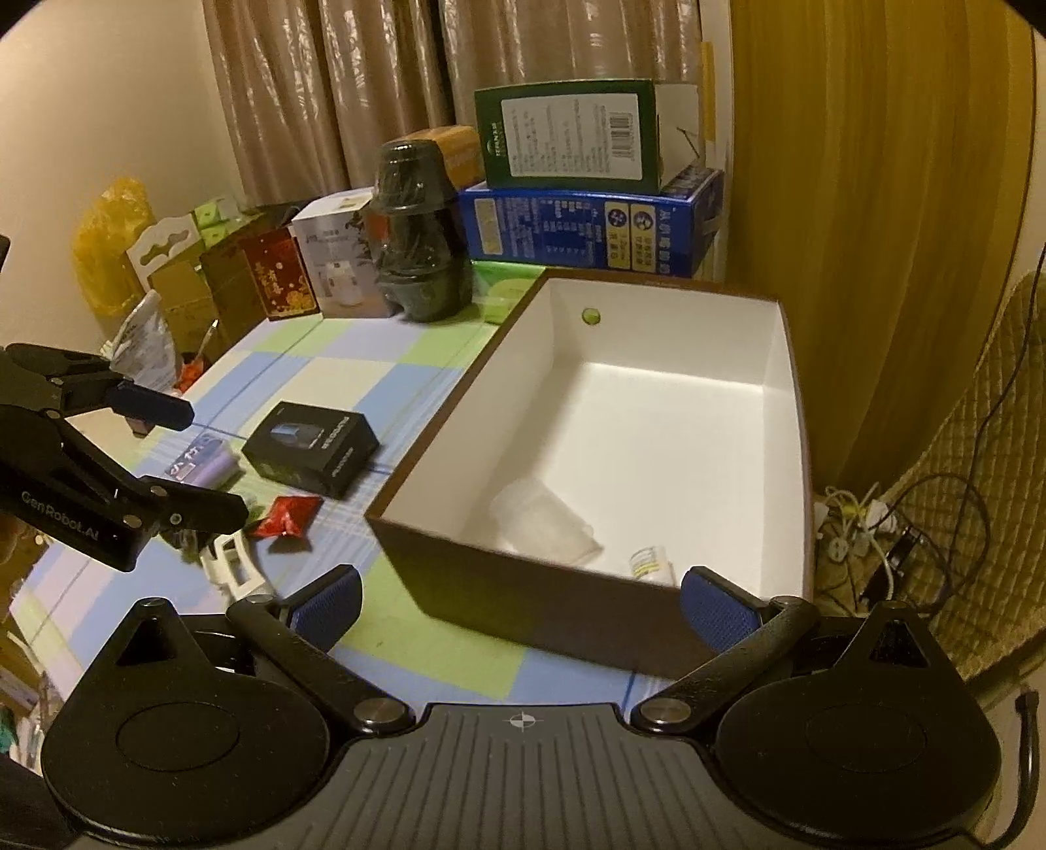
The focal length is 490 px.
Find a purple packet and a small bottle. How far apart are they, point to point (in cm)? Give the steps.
Purple packet: at (210, 465), depth ≈ 47.4 cm
Small bottle: at (651, 564), depth ≈ 32.7 cm
Difference in the image plane ≈ 44.5 cm
Depth difference = 47.4 − 32.7 = 14.7 cm
Distance = √(difference in the image plane² + depth difference²) = √(44.5² + 14.7²) = 46.9 cm
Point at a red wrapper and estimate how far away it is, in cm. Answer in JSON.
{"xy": [286, 515], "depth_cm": 40.8}
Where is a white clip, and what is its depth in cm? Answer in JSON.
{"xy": [233, 566], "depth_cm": 37.2}
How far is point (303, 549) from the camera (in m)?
0.410
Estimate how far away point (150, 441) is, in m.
0.574
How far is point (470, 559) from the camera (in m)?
0.259
